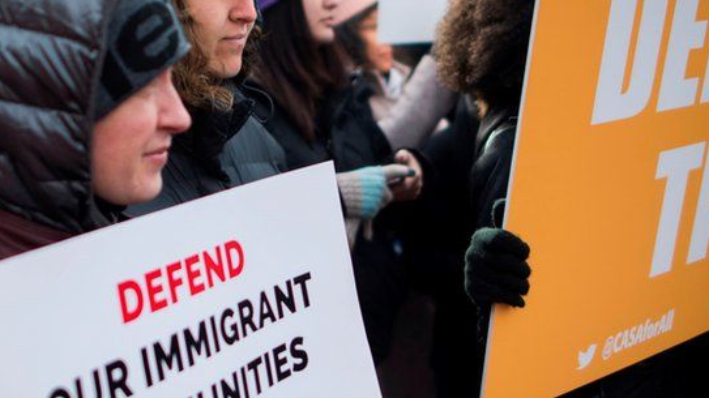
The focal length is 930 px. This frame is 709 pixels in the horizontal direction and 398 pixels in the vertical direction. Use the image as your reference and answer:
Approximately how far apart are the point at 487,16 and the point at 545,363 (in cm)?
73

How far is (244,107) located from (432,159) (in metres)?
1.05

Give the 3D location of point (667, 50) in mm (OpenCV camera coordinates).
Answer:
(576, -275, 1746)

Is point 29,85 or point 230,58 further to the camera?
point 230,58

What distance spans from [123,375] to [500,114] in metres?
1.10

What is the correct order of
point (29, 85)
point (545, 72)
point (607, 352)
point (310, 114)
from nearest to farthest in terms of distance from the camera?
point (29, 85) < point (545, 72) < point (607, 352) < point (310, 114)

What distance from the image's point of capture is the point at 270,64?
104 inches

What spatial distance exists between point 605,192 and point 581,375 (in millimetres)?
355

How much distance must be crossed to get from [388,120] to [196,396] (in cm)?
214

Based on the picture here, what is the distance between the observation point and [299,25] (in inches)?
106

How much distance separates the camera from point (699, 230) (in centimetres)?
194

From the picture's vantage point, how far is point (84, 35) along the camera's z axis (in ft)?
3.51

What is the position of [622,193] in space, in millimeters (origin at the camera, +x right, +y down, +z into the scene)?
(495, -11, 1764)

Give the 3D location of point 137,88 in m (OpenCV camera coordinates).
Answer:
(-0.28, -0.14, 1.18)

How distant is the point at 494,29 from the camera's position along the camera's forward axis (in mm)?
1958

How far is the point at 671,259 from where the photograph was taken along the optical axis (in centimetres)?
191

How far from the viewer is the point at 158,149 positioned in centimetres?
127

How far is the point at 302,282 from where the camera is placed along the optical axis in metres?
1.48

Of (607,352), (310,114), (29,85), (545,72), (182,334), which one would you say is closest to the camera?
(29,85)

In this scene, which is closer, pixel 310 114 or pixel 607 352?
pixel 607 352

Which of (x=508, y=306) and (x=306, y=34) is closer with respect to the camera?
(x=508, y=306)

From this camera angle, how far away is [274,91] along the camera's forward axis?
257cm

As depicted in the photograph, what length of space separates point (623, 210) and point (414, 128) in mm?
1585
